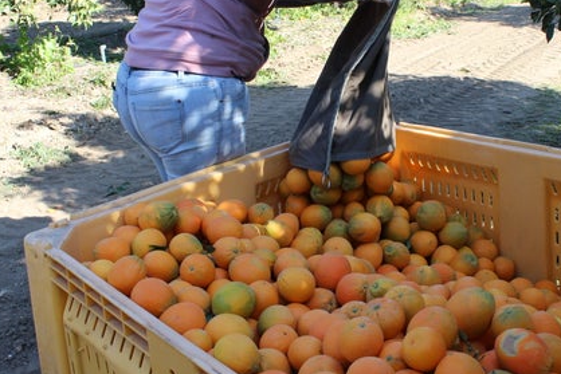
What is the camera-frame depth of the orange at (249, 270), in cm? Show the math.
Opposite edges: (227, 268), (270, 268)
Physical span parallel to the image plane ≈ 13.0 cm
Apparent span = 270 - 227 = 43 px
Focal length ≈ 770 px
Depth = focal length × physical span / apparent span = 770 × 13.0 / 43 = 232.8 cm
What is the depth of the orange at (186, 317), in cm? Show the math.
Opposite edges: (159, 317), (206, 317)
Physical span parallel to the image plane ≈ 12.4 cm
Apparent span = 206 - 159 = 47 px
Depth = focal length × physical span / apparent span = 770 × 12.4 / 47 = 203.1 cm
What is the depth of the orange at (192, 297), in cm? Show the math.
Opposite edges: (173, 288), (210, 302)
Physical span parallel to the image plane ≈ 11.0 cm
Apparent span = √((210 - 173)² + (302 - 288)²) = 40 px
Depth = focal length × physical span / apparent span = 770 × 11.0 / 40 = 211.8 cm
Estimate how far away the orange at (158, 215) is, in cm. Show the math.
Opposite edges: (138, 217), (178, 217)
Physical span parallel to the image plane ≈ 13.0 cm
Apparent span = 178 - 138 = 40 px
Depth = focal length × physical span / apparent span = 770 × 13.0 / 40 = 250.2 cm
